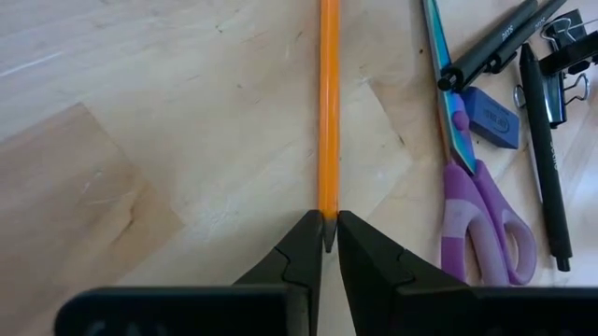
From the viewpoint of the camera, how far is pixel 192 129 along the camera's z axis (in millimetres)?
95

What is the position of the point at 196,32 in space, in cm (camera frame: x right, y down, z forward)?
(-3.4, -4.5, 9.8)

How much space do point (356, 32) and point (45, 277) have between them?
0.136 m

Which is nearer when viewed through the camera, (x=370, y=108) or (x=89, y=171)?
(x=89, y=171)

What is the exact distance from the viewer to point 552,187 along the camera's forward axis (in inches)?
7.38

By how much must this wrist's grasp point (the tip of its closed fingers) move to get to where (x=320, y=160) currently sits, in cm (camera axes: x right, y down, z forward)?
(-0.3, -2.3, 0.5)

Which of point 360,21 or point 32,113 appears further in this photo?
point 360,21

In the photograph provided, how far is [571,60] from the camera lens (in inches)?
7.64

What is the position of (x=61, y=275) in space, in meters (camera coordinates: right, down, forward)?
(-0.061, 0.027, 0.076)

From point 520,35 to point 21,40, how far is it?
0.232 m

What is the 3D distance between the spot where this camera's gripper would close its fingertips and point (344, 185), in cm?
1.8

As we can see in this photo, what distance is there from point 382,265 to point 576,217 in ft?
0.773

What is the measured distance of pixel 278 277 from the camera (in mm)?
61

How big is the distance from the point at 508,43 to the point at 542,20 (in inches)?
2.10

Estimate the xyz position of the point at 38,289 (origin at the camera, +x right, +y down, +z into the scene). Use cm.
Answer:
(-6.5, 2.9, 7.4)

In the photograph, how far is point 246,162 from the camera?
10.2 centimetres

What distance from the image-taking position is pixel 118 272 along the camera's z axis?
0.268 feet

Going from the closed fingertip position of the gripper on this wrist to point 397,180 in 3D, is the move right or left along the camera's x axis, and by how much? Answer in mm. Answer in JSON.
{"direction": "right", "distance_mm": 33}

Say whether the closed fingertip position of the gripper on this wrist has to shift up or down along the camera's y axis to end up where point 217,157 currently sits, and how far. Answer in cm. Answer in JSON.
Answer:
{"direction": "up", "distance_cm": 2.3}

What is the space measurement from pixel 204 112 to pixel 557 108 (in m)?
0.217

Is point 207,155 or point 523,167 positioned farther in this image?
point 523,167

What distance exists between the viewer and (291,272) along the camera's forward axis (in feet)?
0.207

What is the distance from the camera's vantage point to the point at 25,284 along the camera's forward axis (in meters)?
0.073

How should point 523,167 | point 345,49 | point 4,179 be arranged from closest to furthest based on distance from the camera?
point 4,179 → point 345,49 → point 523,167

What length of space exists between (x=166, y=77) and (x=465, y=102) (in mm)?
142

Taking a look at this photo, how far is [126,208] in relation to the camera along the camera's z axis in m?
0.084

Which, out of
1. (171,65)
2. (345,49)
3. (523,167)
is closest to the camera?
(171,65)
